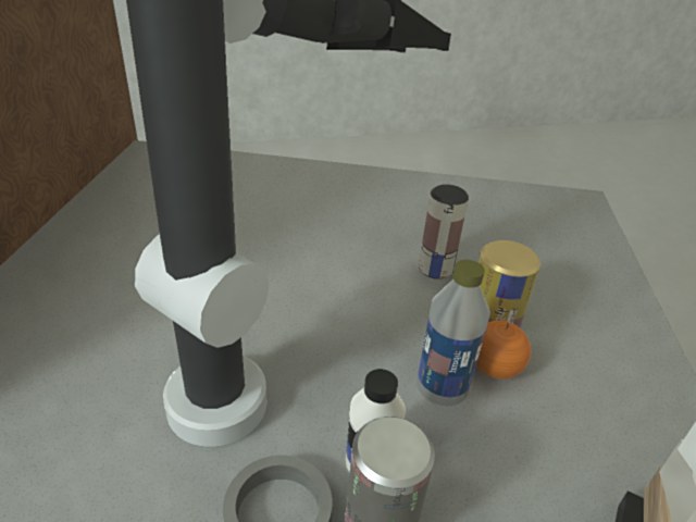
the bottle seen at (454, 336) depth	57.3 cm
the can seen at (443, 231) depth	77.2 cm
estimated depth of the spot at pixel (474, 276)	54.7 cm
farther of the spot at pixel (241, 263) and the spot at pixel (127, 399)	the spot at pixel (127, 399)
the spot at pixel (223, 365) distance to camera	54.0 cm
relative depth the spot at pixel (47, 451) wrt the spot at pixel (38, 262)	-24.5 cm
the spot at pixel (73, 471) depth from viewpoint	54.3 cm
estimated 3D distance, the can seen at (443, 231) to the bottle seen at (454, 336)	23.3 cm
